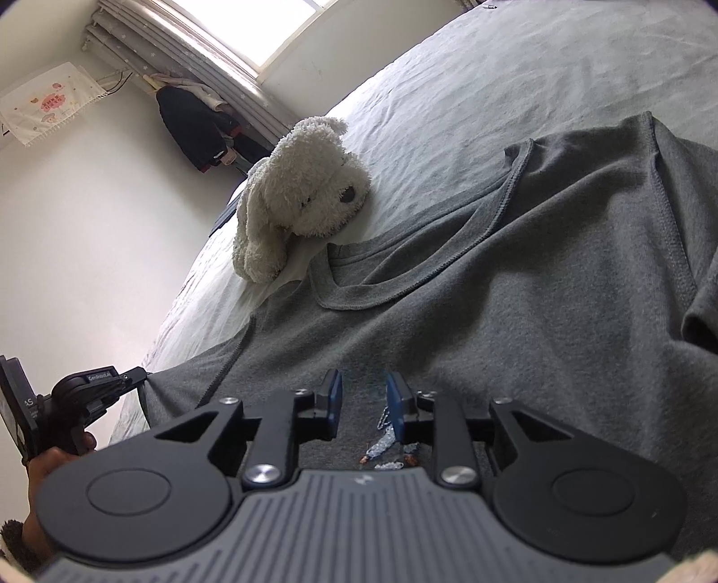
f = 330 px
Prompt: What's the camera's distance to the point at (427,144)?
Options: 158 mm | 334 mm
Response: 334 mm

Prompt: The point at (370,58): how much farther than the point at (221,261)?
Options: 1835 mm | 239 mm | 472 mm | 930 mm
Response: 930 mm

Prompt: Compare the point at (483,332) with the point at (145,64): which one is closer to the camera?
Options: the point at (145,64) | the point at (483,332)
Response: the point at (483,332)

